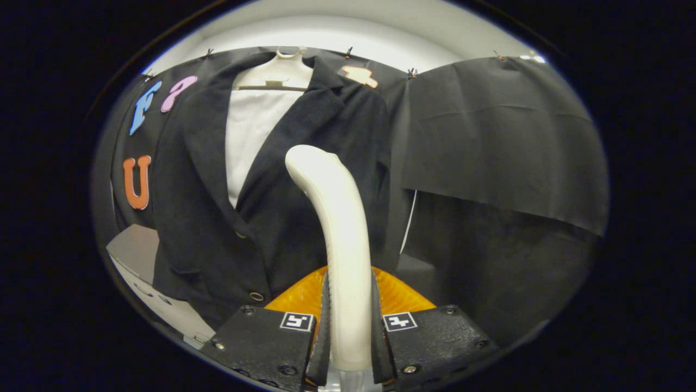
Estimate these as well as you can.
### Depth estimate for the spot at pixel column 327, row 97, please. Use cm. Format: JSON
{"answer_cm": 18.5}

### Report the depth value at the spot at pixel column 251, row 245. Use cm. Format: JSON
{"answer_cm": 16.7}

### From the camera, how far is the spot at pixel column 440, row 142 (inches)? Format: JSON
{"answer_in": 25.3}

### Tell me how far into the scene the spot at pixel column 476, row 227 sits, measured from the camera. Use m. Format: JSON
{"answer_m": 0.530}

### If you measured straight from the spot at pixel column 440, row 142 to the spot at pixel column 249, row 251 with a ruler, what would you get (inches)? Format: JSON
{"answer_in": 30.0}

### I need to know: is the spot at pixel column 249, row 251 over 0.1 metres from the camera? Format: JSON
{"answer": true}

